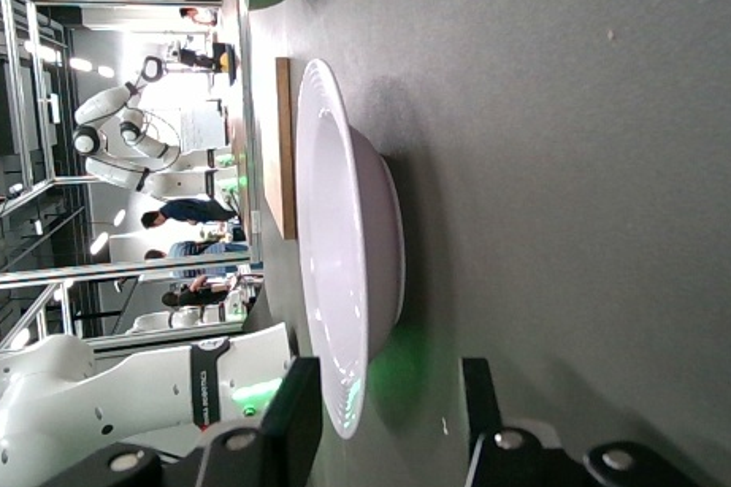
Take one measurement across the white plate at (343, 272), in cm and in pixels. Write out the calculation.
Actual size ≈ 14.5 cm
Edge pixels: (339, 87), (363, 400)
Size in pixels = √((363 − 339)² + (400 − 87)²) = 314 px
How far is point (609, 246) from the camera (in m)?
0.151
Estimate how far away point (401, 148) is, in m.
0.315
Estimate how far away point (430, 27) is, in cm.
26.3
